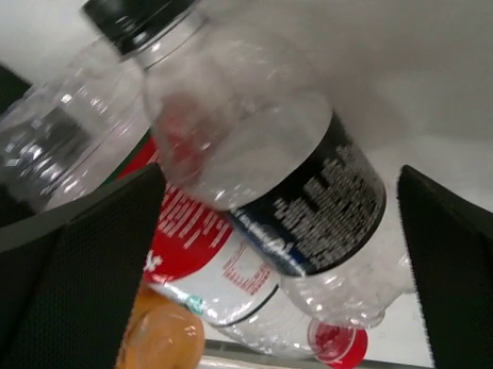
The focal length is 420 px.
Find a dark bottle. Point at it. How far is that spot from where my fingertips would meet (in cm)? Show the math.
Where the fingertips would meet: at (279, 170), depth: about 14.9 cm
Dark bottle: at (297, 193), depth: about 12.9 cm
Ahead = object depth - fingertip depth = 12.9 - 14.9 = -2.0 cm
Right of the fingertips: about 0.6 cm
Down from the fingertips: about 0.5 cm
Distance = sqrt(ahead^2 + right^2 + down^2) = sqrt((-2.0)^2 + 0.6^2 + 0.5^2) = 2.1 cm
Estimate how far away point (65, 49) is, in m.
0.18
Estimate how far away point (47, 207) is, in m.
0.15
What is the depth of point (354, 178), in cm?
14.0
